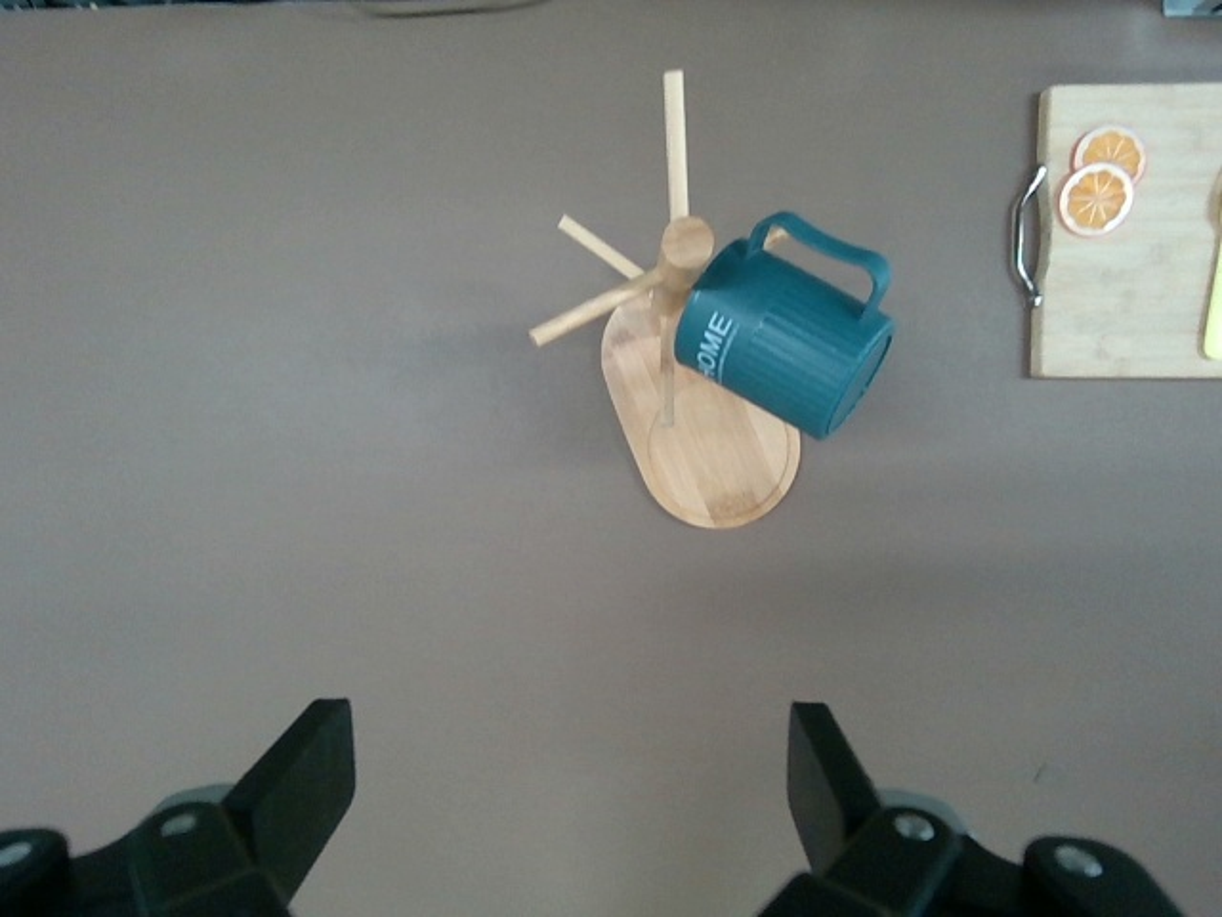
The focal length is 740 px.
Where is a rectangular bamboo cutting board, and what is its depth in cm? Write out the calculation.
Location: (1127, 291)
Edge pixels: (1126, 86), (1126, 377)
Size in the image = 377 - 86 = 291 px
True size ≈ 23.7 cm
Distance from the camera = focal length * true size / size in the image = 740 * 23.7 / 291 = 60.3 cm
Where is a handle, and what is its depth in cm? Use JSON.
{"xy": [871, 262], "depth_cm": 36.1}
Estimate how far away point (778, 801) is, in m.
0.657
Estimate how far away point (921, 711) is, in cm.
65.1
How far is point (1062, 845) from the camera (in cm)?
10.0
